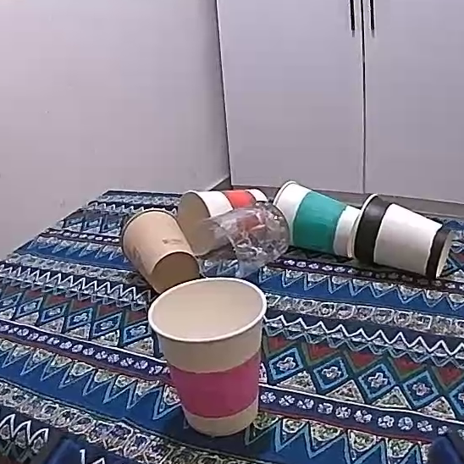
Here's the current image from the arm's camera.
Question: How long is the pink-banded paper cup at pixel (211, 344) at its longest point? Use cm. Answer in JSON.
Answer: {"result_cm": 10.8}

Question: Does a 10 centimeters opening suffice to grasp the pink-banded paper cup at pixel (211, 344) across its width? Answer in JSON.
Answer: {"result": true}

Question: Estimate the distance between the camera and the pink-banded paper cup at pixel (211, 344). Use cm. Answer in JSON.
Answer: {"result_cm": 30.2}

